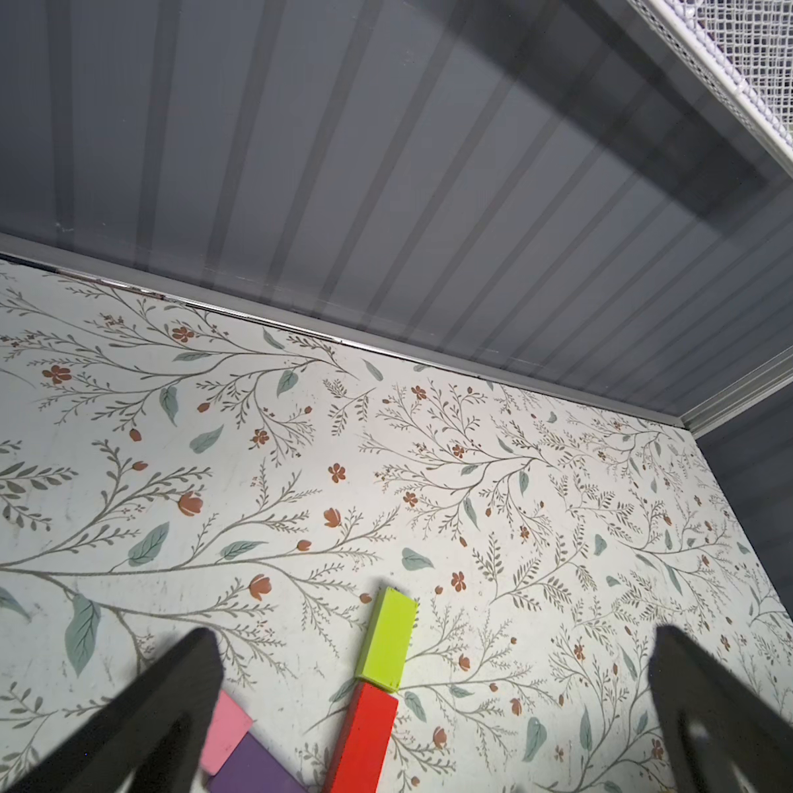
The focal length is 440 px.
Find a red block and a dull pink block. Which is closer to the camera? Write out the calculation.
Red block: at (373, 708), depth ≈ 29.4 cm
Dull pink block: at (231, 722), depth ≈ 25.2 cm
Comparison: 25.2 < 29.4
Closer: dull pink block
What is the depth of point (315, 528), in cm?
35.4
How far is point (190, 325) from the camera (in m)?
0.392
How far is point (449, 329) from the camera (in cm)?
56.9
